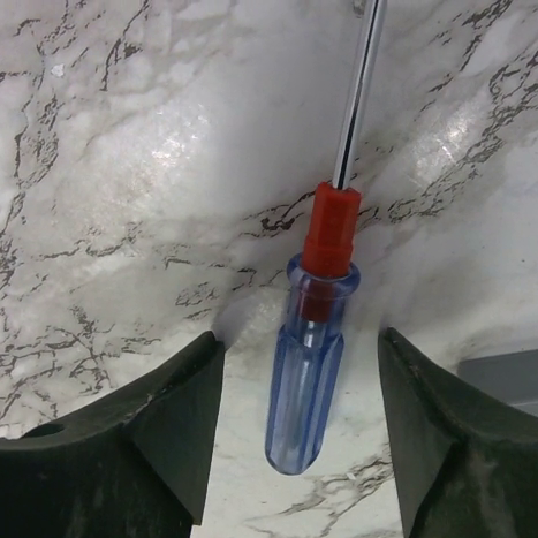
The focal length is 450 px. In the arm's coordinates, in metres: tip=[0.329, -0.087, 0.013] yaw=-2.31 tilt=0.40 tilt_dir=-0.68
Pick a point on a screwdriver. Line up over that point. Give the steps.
Screwdriver: at (324, 277)
Where the gripper would land: (303, 338)
Offset right in the picture ≈ 0.008 m
Offset up in the picture ≈ 0.029 m
Picture right, in the arm's axes = (cos(yaw), sin(yaw)) = (cos(-2.31), sin(-2.31)) = (-0.674, -0.739)
Picture up, in the arm's axes = (-sin(yaw), cos(yaw)) = (0.739, -0.674)
Move = offset right · picture right + offset up · picture up = 0.008 · (-0.674, -0.739) + 0.029 · (0.739, -0.674) = (0.016, -0.025) m
New position = tip + move = (0.329, -0.087) + (0.016, -0.025) = (0.345, -0.112) m
Distance to move = √(0.016² + (-0.025)²) = 0.030 m
Lined up before the move (within 0.02 m)? 0.030 ≥ 0.02, so no
